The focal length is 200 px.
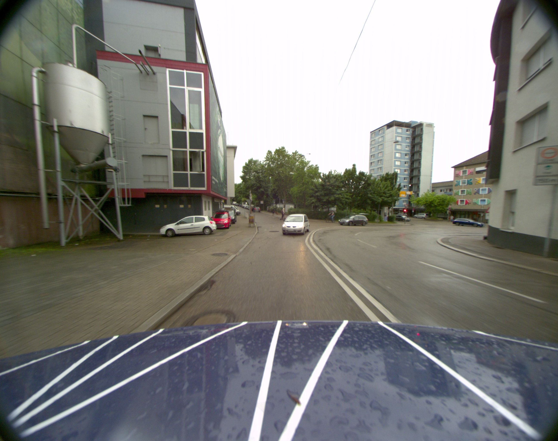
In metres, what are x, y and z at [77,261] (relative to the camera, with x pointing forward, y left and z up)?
(7.25, 7.49, -1.42)

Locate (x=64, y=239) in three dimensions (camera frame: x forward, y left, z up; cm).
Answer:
(1028, 1135, -90)

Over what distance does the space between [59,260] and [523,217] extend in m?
19.3

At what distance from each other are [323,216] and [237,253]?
27968 millimetres

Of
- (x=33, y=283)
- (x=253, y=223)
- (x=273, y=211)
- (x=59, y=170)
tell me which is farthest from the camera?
(x=273, y=211)

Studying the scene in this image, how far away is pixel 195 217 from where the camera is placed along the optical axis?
1495 centimetres

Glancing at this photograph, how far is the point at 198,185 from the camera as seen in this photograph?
15799 mm

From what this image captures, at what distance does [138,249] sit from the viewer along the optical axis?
10.1 m

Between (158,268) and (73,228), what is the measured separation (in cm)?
1198

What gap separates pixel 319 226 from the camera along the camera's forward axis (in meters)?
21.9

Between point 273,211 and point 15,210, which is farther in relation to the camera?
point 273,211

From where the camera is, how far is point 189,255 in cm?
821

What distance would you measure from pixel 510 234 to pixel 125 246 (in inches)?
792

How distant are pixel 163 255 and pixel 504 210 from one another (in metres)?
16.7

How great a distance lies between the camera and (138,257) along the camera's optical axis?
7.90 metres

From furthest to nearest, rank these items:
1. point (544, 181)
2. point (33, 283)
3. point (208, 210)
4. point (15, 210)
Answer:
point (208, 210) > point (15, 210) > point (544, 181) > point (33, 283)

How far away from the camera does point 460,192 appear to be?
56.3 metres

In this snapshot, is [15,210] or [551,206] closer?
[551,206]

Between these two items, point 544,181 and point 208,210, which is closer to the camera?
point 544,181

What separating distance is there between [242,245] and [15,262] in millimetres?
8509

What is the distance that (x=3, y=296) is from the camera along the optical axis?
13.0ft

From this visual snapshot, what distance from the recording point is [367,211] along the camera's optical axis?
140 feet

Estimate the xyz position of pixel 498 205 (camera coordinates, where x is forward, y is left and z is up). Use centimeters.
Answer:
(1089, -1214, 93)
